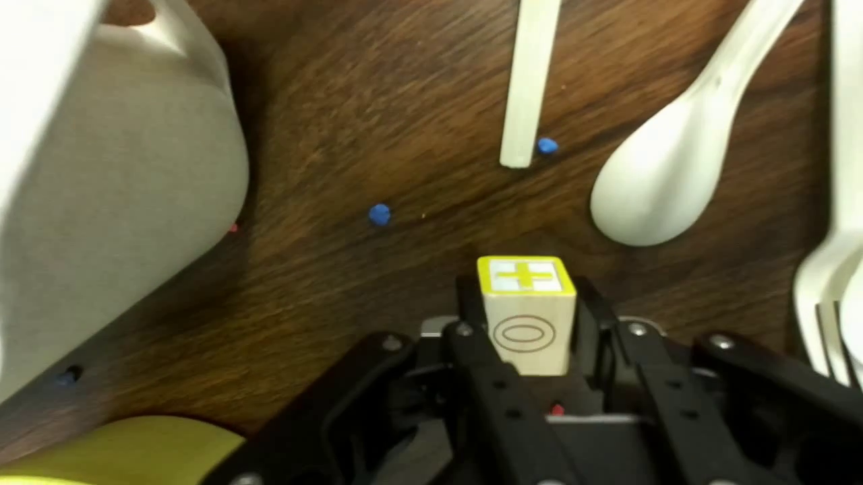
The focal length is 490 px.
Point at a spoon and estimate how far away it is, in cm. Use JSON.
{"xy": [656, 178], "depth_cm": 15.9}
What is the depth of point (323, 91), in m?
0.161
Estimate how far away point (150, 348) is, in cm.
20.8
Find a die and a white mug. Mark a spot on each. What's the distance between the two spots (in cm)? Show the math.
Die: at (529, 331), depth ≈ 15.6 cm
White mug: at (125, 178), depth ≈ 10.3 cm
Difference in the image plane ≈ 10.3 cm
Depth difference = 15.6 - 10.3 = 5.3 cm
Distance = √(difference in the image plane² + depth difference²) = √(10.3² + 5.3²) = 11.6 cm
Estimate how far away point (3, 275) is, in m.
0.078
